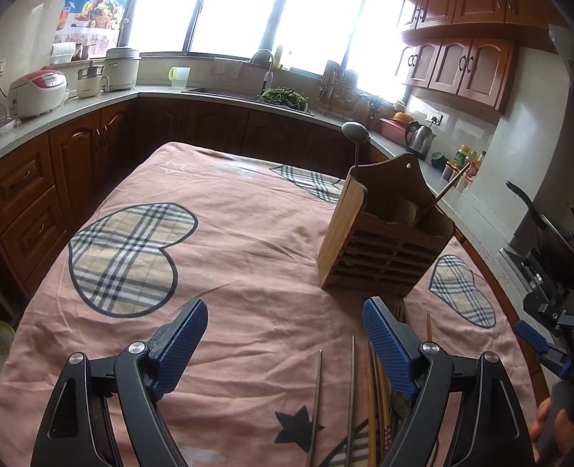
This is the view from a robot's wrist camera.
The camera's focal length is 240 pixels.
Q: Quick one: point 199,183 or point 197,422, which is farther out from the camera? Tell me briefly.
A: Of the pair point 197,422 and point 199,183, the one farther out is point 199,183.
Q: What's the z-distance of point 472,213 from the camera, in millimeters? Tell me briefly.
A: Point 472,213 has a depth from the camera of 700 millimeters.
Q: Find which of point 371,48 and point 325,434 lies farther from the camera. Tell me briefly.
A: Comparing how far point 371,48 and point 325,434 are from the camera, the farther is point 371,48.
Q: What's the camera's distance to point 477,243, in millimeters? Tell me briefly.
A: From the viewpoint of this photo, point 477,243 is 496 millimeters away.
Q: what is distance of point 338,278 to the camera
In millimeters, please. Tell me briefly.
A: The depth of point 338,278 is 287 millimeters.
